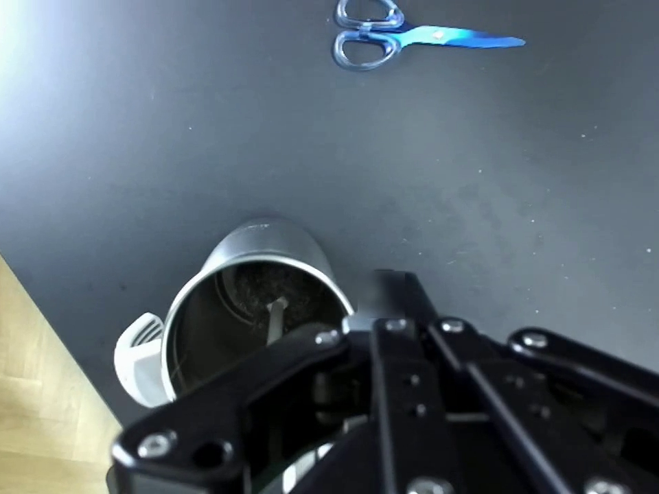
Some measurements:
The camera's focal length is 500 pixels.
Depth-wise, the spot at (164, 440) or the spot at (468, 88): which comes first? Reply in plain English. That's the spot at (164, 440).
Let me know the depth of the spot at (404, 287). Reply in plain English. About 0.156 m.
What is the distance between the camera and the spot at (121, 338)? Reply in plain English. The spot at (121, 338) sits about 0.425 m away.
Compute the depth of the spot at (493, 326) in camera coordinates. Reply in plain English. Estimated at 0.463 m.
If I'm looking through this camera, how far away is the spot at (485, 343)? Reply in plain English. 0.124 m or so.
